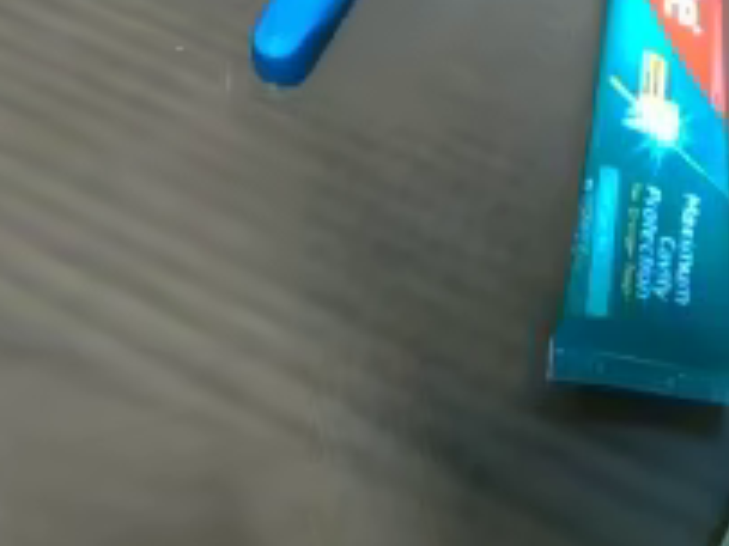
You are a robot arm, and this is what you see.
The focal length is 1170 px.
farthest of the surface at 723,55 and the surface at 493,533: The surface at 723,55.
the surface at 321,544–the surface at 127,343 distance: 4.6 centimeters.
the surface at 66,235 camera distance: 20.5 centimeters.
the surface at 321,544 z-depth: 18.1 centimeters.
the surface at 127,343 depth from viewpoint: 19.6 centimeters.
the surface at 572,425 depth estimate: 19.0 centimeters.
